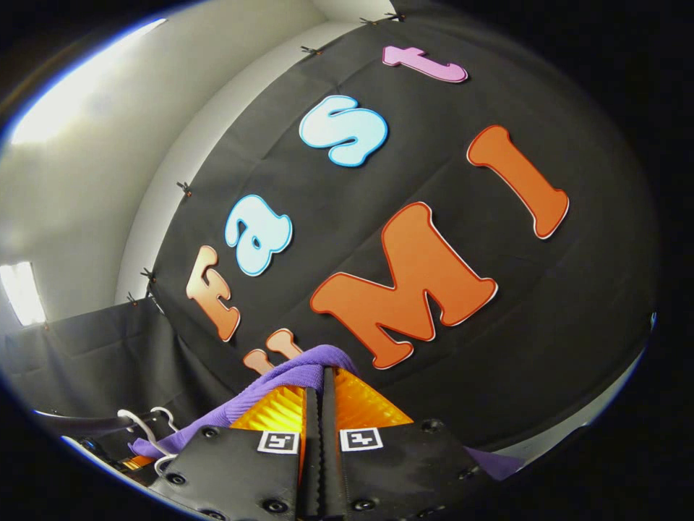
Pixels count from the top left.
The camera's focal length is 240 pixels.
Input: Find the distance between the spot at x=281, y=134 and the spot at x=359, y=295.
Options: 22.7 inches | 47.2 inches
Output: 22.7 inches
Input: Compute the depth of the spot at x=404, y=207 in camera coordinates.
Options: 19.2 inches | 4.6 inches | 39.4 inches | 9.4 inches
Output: 19.2 inches
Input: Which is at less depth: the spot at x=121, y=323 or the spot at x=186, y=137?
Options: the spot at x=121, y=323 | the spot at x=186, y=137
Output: the spot at x=121, y=323
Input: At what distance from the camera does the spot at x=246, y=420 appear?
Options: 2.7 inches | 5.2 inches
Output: 2.7 inches
